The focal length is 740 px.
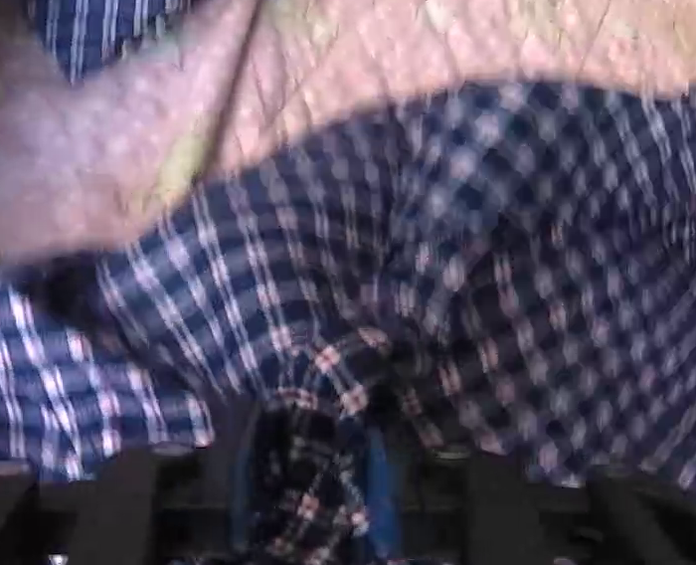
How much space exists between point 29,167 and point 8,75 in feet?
0.13

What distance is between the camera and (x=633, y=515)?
0.08 metres

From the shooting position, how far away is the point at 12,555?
0.08 metres

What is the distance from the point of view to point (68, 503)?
0.287 feet

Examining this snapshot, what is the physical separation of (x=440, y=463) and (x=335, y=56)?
23.6cm

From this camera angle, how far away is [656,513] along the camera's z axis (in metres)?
0.09

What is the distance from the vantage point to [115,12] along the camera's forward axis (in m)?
0.25

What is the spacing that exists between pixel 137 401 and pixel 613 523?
0.11 meters

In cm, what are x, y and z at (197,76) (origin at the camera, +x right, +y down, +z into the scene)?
(-5.7, -7.8, 26.8)

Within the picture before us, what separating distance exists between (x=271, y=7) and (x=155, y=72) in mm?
72

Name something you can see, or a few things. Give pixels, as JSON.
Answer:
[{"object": "shirt", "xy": [408, 261]}]

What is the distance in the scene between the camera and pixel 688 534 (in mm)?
81

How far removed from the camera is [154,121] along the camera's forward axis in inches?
9.88

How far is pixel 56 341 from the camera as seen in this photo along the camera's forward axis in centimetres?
15.7

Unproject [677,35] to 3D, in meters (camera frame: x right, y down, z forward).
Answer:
(0.241, -0.176, 0.478)
